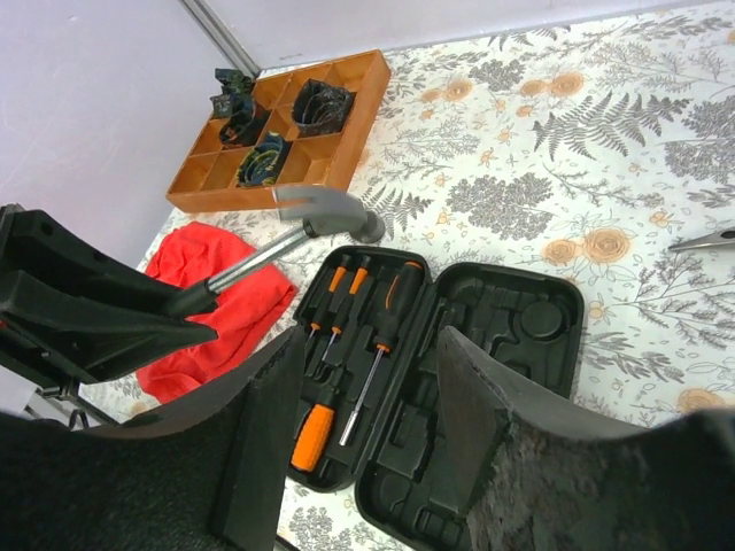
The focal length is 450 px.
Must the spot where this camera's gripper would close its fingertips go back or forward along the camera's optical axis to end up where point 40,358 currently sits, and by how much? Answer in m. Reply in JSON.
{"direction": "forward", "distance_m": 0.105}

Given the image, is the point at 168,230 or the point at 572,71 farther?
the point at 168,230

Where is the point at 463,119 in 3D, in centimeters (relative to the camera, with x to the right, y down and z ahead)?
(12.2, -21.4, 59.5)

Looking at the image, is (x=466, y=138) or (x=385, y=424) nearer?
(x=385, y=424)

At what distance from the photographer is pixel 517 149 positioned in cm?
53.1

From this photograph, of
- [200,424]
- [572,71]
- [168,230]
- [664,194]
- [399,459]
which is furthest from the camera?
[168,230]

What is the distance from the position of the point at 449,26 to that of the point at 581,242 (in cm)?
43.7

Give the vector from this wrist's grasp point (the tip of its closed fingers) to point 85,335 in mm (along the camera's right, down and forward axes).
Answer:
(-168, 14, 113)

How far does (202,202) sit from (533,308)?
0.559m

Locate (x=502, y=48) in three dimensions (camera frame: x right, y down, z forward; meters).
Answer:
(0.184, -0.327, 0.628)

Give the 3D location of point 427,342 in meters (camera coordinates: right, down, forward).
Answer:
(0.054, 0.059, 0.432)

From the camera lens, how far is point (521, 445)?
2.56 inches

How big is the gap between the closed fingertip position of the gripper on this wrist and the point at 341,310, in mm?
351

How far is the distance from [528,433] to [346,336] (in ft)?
1.383

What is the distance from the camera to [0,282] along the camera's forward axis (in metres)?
0.218

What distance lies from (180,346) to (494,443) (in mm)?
262

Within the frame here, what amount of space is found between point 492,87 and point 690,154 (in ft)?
0.860

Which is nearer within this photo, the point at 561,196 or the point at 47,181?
the point at 561,196

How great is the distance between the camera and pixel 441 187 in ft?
1.819

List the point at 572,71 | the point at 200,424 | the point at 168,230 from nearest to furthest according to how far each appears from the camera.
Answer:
1. the point at 200,424
2. the point at 572,71
3. the point at 168,230

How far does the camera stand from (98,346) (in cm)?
26.9

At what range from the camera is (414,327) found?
1.459 feet

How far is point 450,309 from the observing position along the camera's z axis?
44.1 cm

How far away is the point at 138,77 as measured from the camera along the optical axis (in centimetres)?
78.4

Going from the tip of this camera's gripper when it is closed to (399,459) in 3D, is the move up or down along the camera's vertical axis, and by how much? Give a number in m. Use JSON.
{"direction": "down", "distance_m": 0.138}

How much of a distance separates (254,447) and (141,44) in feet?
2.971

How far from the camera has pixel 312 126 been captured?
629 mm
